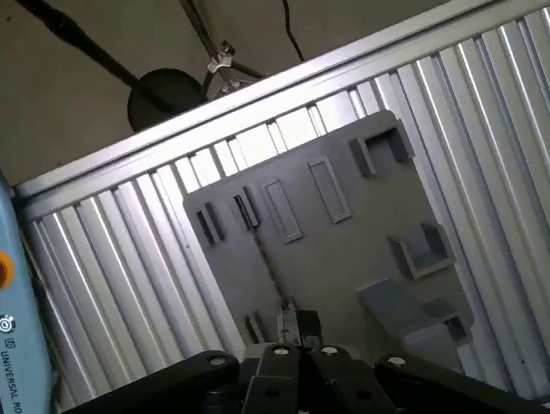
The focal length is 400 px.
**Question:** Which one is closer to the lens, pixel <312, 12> or pixel <233, 144>, in this image? Answer in a sentence.
**Answer:** Pixel <233, 144> is closer.

**Question:** What depth would a depth sensor at the camera report for the grey plate located at <334, 265>? Tell me briefly.
**Answer:** 36.0 cm or so.

**Question:** Given pixel <90, 122> and pixel <80, 39>, return the one farther from the camera. Answer in a sentence.
**Answer:** That's pixel <90, 122>.

**Question:** Given pixel <368, 19> and pixel <37, 251>, return the one closer to the camera. Answer in a sentence.
**Answer:** Pixel <37, 251> is closer to the camera.

**Question:** How far is pixel <83, 235> from where the picture was taken? Answer in a sentence.
**Answer:** It's 36.7 cm away.

